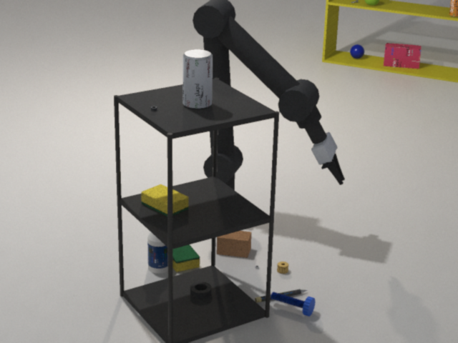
camera range to the bolt seen at [296, 302] = 2.26 m
closer one (the bottle seen at [157, 255], the can seen at [197, 79]) = the can
estimated 3D distance, the bottle seen at [157, 255] to the bolt seen at [296, 302] = 0.40 m
the point at [100, 58] observed depth = 4.15 m
the point at [367, 123] depth value = 3.48 m
the gear seen at [283, 267] depth (from camera) = 2.44 m
the can seen at [197, 79] to the point at [100, 58] straight line = 2.23 m
